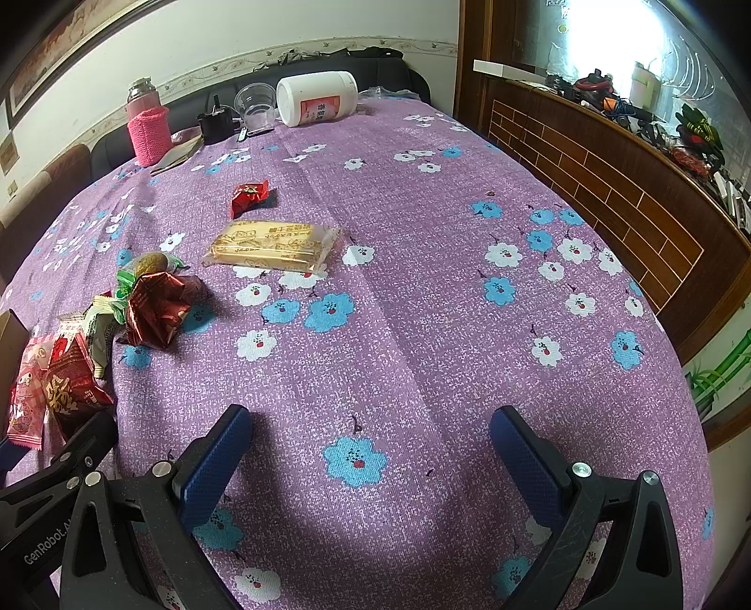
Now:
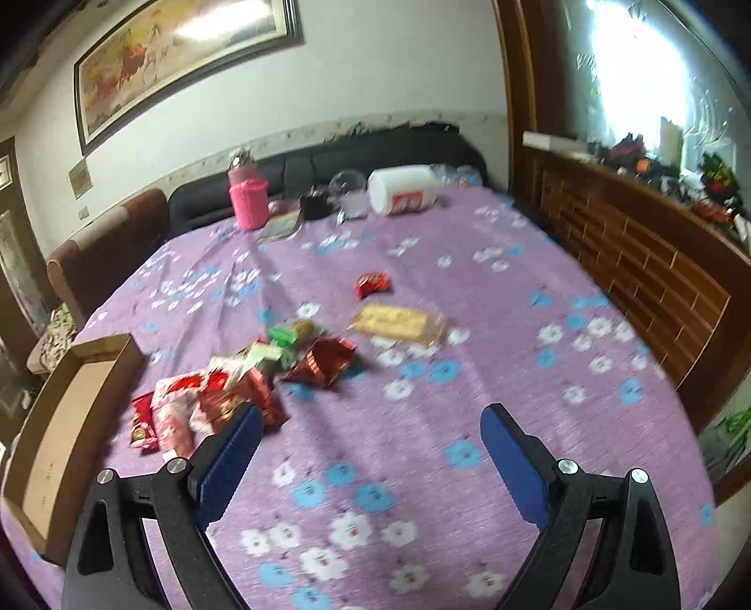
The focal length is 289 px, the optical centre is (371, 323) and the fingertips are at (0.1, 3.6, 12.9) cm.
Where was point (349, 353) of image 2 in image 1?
[180, 293]
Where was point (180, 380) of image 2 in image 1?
[32, 356]
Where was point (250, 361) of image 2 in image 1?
[87, 320]
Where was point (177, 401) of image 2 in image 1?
[34, 384]
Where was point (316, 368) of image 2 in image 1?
[135, 320]
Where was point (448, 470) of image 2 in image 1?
[326, 489]
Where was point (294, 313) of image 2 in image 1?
[155, 248]
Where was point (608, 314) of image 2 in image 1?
[586, 235]
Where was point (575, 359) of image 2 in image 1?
[543, 294]
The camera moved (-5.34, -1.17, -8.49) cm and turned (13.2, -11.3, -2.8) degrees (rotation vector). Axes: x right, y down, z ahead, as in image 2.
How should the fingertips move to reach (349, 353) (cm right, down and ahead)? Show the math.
Match in image 1: (180, 293)
Lens distortion: too large to triangulate
Estimated depth ≈ 22.5 cm
Right of the camera = (x − centre x) × depth / focal length = (349 − 371) × 22.5 / 289 = -1.7 cm
Down from the camera = (y − centre y) × depth / focal length = (353 − 323) × 22.5 / 289 = 2.3 cm
Offset = (right, down, depth) − fingertips = (-1.7, 2.3, 22.5) − (0.1, 3.6, 12.9) = (-1.8, -1.3, 9.6) cm
Between the fingers? no
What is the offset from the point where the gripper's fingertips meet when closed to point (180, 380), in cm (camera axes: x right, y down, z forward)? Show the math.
Match in image 1: (32, 356)
Lens distortion: too large to triangulate
Estimated depth ≈ 24.1 cm
Right of the camera ≈ -19.3 cm
Down from the camera ≈ 5.7 cm
Offset = (right, down, depth) − fingertips = (-19.3, 5.7, 24.1) − (0.1, 3.6, 12.9) = (-19.4, 2.1, 11.2) cm
Between the fingers? no
